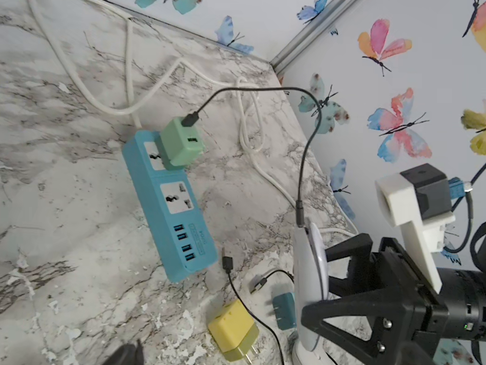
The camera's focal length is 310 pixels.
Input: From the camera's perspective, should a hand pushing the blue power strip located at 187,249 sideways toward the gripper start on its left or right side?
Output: left
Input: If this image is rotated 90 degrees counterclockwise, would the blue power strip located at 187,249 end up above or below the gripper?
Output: below
